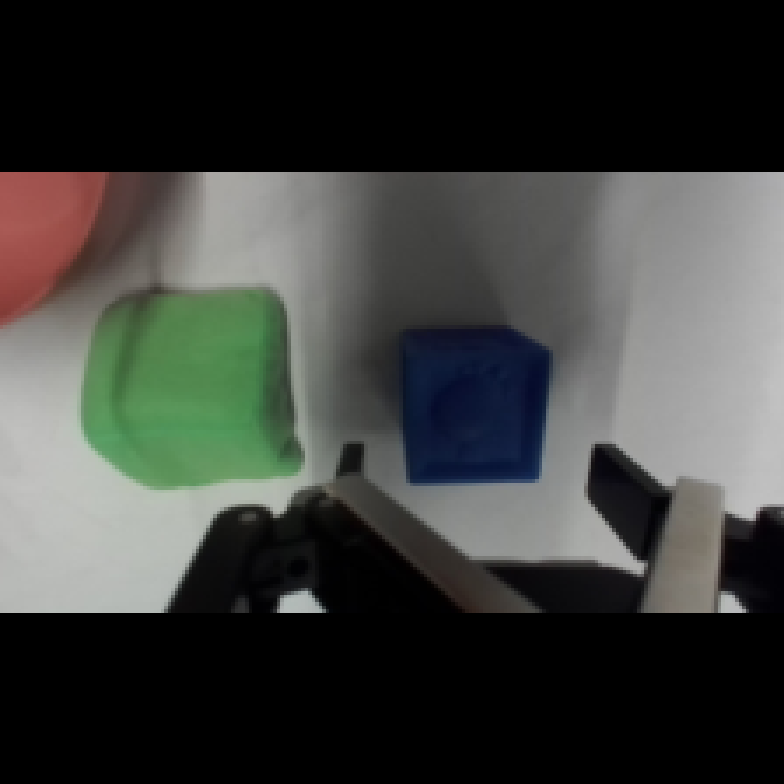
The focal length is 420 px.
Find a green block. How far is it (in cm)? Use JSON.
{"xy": [190, 386], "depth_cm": 16.9}
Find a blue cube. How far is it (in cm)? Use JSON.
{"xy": [474, 404], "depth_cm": 15.9}
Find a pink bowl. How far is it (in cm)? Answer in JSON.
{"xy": [43, 236], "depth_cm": 18.8}
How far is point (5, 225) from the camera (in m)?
0.187
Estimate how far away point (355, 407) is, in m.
0.215
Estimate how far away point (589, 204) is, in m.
0.190
